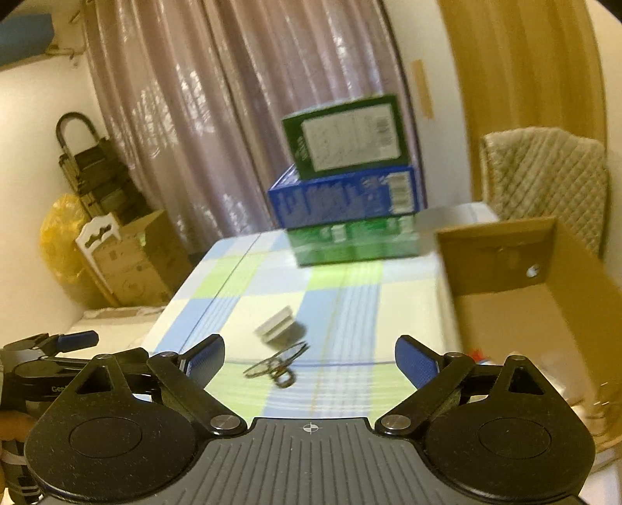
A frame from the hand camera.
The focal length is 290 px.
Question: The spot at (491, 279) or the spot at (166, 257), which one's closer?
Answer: The spot at (491, 279)

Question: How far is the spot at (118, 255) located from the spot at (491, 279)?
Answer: Approximately 1.412 m

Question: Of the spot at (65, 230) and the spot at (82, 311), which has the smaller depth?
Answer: The spot at (65, 230)

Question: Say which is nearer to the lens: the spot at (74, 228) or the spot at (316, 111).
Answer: The spot at (316, 111)

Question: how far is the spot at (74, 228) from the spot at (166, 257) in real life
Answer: Approximately 0.620 m

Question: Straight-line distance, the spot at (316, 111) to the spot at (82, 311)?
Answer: Approximately 1.799 m

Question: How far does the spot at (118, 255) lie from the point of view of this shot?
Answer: Approximately 1.154 m

